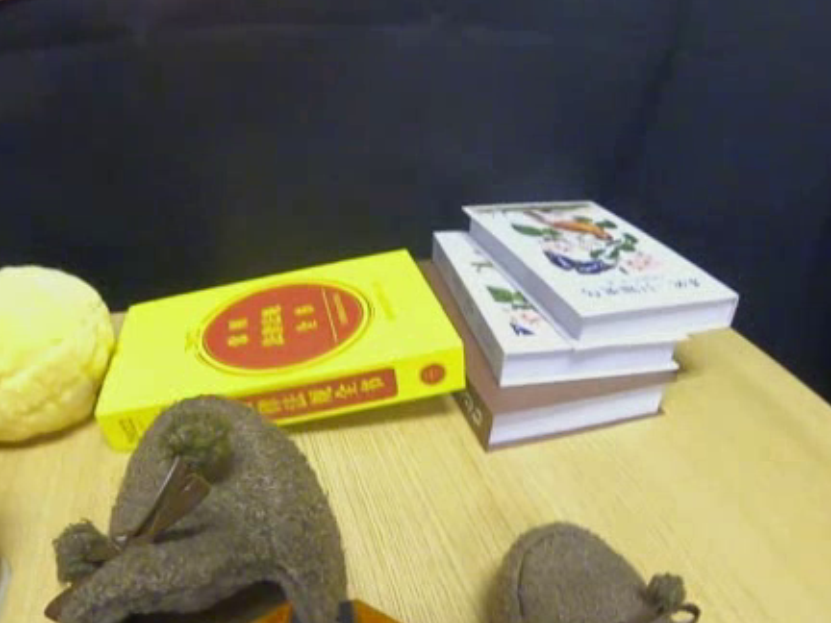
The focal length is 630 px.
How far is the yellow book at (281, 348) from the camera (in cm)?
46.2
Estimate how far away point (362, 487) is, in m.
0.397
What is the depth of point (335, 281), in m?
0.521
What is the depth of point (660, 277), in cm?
45.4
